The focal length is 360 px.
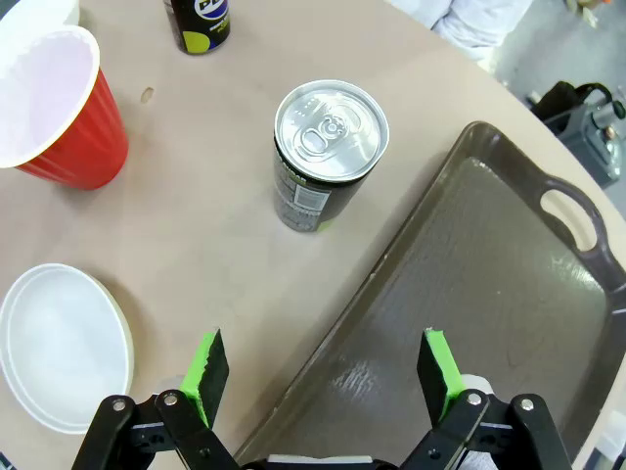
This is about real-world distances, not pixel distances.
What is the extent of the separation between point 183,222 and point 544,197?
31.8cm

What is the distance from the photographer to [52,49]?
14.8 centimetres

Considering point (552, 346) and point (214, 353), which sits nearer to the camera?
point (214, 353)

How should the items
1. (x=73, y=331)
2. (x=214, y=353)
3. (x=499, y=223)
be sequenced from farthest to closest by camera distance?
(x=499, y=223), (x=73, y=331), (x=214, y=353)

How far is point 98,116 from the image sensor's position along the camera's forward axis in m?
0.175

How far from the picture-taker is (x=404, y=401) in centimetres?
24.3

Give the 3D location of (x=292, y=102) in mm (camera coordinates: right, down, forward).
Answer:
(-11, -62, 150)

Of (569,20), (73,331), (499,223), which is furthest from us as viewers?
(569,20)

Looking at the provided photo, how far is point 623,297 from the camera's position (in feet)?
0.909

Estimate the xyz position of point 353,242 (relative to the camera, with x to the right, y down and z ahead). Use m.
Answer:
(0.026, 0.000, 0.261)

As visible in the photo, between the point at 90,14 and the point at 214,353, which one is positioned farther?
the point at 90,14

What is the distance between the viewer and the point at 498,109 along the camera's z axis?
30.0 centimetres

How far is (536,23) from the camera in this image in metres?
1.227

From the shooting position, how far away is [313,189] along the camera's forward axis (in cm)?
16.0

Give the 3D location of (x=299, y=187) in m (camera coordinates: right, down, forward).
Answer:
(-0.009, -0.026, 0.165)

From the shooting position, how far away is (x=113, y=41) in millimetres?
260

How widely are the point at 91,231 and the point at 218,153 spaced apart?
11.8cm

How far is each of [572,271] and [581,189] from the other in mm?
92

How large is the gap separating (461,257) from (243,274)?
169 millimetres

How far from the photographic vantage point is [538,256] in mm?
279

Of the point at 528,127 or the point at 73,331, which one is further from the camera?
the point at 528,127

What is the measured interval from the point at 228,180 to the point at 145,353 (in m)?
0.142

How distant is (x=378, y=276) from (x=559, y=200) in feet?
0.685
